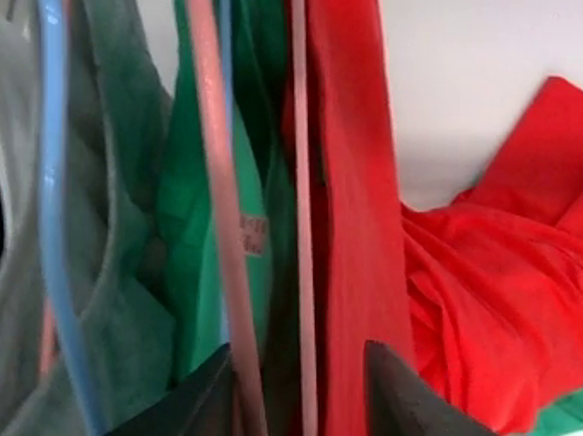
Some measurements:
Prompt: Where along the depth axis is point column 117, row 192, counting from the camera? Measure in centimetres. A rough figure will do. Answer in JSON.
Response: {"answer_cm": 31}

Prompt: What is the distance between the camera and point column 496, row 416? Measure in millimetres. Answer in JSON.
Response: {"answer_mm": 393}

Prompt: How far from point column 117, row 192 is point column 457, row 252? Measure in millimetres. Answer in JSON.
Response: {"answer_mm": 236}

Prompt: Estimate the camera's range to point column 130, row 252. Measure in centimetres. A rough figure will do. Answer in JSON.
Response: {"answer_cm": 33}

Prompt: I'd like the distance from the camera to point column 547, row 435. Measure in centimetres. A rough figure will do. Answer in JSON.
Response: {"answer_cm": 44}

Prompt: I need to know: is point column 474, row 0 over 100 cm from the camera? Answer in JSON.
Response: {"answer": false}

